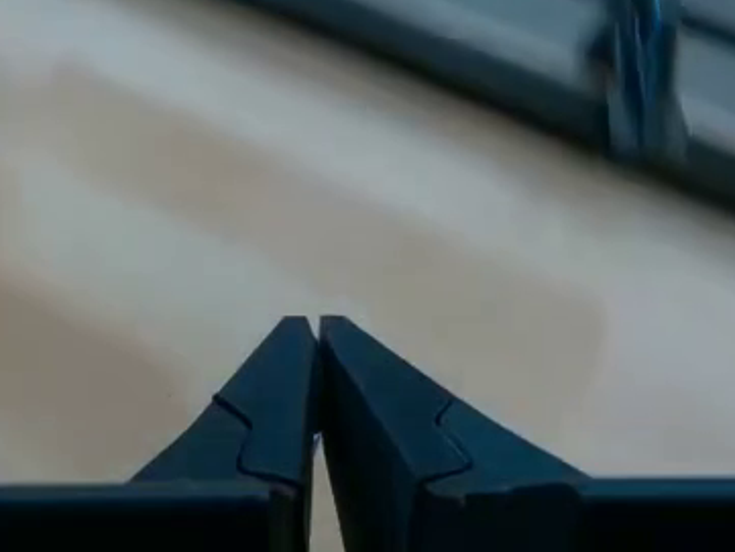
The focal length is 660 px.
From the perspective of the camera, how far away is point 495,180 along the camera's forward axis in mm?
252

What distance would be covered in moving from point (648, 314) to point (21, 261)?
21.4cm

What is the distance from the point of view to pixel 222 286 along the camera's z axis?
220 mm

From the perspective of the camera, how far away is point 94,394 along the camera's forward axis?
0.200 m

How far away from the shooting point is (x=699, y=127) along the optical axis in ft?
0.797

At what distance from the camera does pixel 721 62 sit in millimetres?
293

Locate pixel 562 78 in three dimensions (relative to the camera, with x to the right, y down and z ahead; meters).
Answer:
(0.071, -0.073, 0.251)

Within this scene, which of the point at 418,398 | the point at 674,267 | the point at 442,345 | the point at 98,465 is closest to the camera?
the point at 418,398

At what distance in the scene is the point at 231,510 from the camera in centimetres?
3.4

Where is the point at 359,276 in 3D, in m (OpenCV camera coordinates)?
(-0.004, 0.000, 0.229)

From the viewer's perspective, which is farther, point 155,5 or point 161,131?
point 155,5

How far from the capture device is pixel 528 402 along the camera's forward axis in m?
0.222

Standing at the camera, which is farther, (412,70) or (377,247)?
(412,70)

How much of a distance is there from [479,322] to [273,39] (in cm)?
13.7

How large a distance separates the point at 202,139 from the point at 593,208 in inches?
5.72

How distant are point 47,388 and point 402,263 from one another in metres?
0.124

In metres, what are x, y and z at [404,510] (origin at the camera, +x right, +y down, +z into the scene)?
(0.003, 0.023, 0.068)

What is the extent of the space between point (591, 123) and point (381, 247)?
0.087m

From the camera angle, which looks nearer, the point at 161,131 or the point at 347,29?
the point at 161,131

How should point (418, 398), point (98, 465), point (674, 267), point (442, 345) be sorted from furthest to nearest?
point (674, 267)
point (442, 345)
point (98, 465)
point (418, 398)

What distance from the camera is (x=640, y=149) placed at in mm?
239

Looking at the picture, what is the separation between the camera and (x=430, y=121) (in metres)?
0.258

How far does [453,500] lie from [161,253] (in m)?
0.181
